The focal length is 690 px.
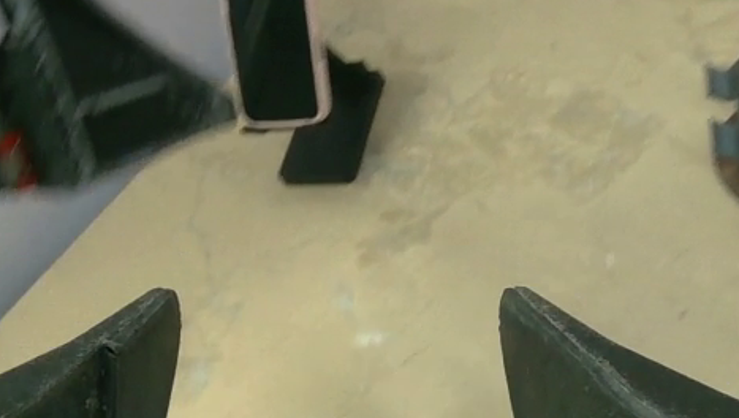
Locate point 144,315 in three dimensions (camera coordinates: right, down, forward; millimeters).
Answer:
(-41, 19, 123)

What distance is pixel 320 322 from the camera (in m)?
0.481

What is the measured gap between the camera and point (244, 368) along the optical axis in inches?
19.07

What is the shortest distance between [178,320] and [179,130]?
120mm

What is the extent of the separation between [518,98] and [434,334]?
195mm

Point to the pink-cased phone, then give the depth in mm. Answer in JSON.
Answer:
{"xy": [269, 15], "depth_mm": 488}

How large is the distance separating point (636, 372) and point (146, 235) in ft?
1.841

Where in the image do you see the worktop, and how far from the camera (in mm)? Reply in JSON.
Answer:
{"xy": [549, 157], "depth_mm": 483}

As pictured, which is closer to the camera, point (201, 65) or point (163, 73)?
point (163, 73)

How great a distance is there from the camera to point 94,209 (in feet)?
2.206

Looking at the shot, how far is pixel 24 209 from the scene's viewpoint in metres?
0.637

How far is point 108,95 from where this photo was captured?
0.228m

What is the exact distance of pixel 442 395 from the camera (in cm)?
41.7

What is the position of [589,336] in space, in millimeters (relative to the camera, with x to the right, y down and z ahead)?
(36, 21, 113)

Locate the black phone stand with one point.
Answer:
[331, 125]

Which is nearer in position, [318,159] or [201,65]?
[318,159]

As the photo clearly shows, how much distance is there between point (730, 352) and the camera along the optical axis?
0.368 meters

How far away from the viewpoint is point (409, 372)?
43.3 cm

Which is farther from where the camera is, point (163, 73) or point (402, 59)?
point (402, 59)

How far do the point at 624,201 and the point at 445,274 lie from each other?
0.123m
